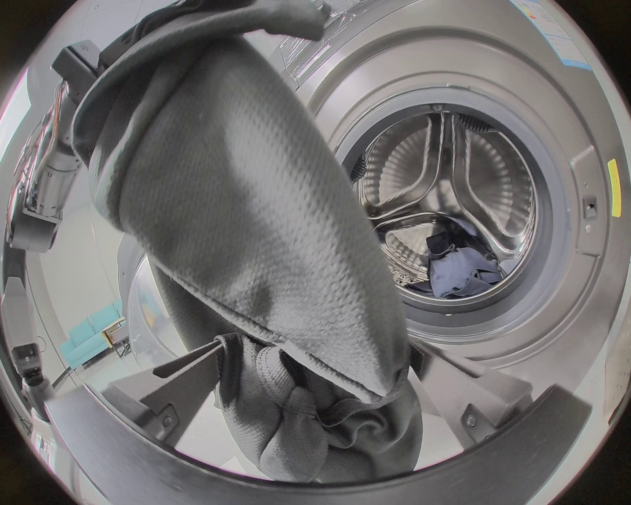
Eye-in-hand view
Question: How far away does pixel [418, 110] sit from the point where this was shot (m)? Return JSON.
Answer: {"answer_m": 0.128}

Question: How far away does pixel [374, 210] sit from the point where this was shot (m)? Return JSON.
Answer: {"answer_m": 0.517}

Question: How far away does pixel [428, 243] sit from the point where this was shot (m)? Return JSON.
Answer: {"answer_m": 0.441}

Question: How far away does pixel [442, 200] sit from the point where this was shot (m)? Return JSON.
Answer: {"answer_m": 0.358}

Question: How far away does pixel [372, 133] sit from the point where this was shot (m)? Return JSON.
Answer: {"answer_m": 0.177}

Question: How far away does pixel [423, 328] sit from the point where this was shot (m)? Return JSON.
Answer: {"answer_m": 0.221}

